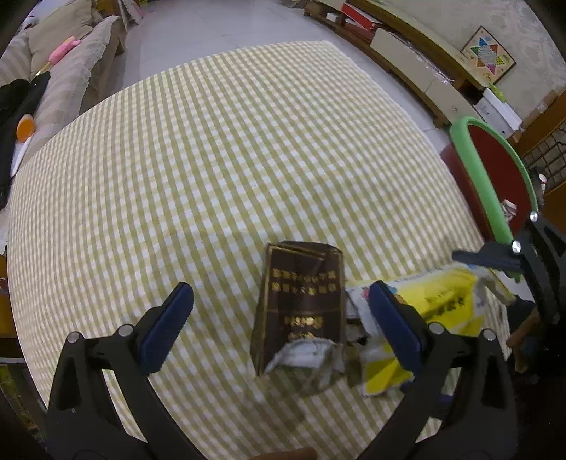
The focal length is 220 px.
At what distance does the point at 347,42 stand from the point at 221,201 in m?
1.646

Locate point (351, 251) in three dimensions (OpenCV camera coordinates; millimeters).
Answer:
(45, 18, 134)

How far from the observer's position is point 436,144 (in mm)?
821

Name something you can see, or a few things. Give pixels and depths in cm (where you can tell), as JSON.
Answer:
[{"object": "pale tiled floor", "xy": [219, 28]}, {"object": "pink soft toy", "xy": [64, 45]}, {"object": "yellow-and-white checked cloth", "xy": [219, 160], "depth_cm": 14.5}, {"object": "long low wooden cabinet", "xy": [407, 53]}, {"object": "beige fabric sofa", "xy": [71, 67]}]

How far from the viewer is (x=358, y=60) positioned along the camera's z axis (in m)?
0.991

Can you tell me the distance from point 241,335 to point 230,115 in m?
0.161

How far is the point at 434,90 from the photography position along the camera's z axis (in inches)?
29.93

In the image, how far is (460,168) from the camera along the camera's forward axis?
0.180 meters

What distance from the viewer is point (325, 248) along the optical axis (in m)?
0.124

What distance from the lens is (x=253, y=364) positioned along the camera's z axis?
10.2 centimetres

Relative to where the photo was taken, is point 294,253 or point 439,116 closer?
point 294,253

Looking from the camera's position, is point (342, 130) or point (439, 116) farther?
point (439, 116)

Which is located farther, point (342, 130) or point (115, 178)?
point (342, 130)

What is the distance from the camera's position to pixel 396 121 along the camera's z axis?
184mm

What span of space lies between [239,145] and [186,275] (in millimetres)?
97

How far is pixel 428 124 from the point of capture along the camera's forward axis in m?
0.864

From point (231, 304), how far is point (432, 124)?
1.269m

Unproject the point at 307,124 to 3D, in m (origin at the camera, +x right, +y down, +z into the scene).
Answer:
(0.021, -0.081, 0.165)
